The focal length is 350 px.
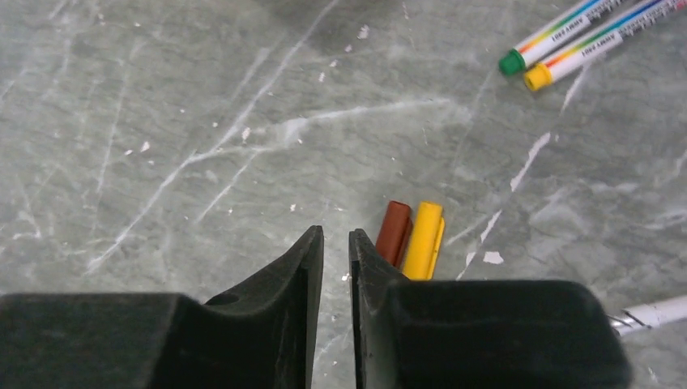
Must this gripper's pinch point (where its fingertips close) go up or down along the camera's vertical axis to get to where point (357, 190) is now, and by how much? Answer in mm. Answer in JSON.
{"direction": "up", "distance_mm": 20}

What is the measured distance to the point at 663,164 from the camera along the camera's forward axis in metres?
0.152

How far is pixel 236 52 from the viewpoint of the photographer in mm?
194

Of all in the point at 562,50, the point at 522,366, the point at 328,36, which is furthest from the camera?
the point at 328,36

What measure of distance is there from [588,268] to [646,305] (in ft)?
0.085

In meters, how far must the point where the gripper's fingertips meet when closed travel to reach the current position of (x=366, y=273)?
0.057

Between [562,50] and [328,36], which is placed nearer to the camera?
[562,50]

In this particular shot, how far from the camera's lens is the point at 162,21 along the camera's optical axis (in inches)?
7.98

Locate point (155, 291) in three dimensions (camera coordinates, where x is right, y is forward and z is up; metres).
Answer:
(-0.121, 0.217, -0.061)

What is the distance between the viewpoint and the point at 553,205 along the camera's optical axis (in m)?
0.163

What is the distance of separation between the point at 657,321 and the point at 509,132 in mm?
102

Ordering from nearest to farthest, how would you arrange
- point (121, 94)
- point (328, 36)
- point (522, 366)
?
point (522, 366) < point (328, 36) < point (121, 94)

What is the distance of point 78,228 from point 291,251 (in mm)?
193

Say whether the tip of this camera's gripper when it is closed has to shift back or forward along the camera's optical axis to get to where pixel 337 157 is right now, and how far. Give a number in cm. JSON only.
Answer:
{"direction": "forward", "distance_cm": 3.6}

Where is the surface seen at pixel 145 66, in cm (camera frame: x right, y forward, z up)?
(-12.2, 20.7, 7.5)

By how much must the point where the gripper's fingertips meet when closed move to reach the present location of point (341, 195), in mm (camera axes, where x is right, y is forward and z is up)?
(1, 36, 17)

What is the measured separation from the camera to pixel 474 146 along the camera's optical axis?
0.169 meters

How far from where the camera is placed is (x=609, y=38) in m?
0.146

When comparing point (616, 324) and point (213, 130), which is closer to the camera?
point (616, 324)

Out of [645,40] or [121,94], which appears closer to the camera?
[645,40]

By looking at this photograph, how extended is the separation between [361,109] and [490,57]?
66 mm

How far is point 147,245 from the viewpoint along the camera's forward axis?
215mm

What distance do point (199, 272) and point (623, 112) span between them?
0.233 metres

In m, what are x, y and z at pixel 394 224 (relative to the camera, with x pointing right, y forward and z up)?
(0.022, 0.170, -0.015)

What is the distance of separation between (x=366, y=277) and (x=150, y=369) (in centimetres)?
6.3

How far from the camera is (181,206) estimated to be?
208mm

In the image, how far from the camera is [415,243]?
6.67 inches
